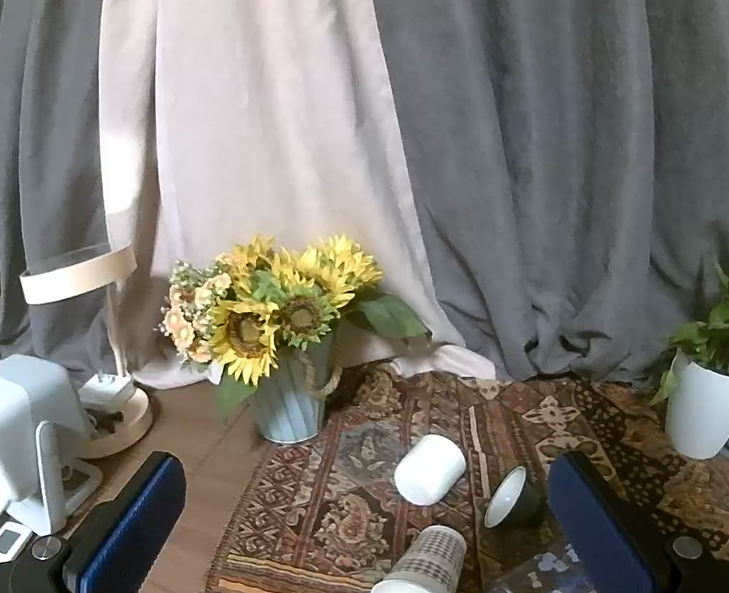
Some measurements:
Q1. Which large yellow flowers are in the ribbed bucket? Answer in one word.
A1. Sunflowers

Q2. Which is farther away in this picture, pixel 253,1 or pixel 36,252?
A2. pixel 36,252

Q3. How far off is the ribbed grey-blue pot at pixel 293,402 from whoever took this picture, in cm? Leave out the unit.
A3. 55.7

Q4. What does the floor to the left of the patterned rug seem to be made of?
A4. It seems to be made of wood.

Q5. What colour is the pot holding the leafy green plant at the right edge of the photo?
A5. The pot is white.

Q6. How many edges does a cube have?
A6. Twelve edges

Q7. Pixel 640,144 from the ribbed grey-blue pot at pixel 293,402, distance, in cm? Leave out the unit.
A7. 55.3

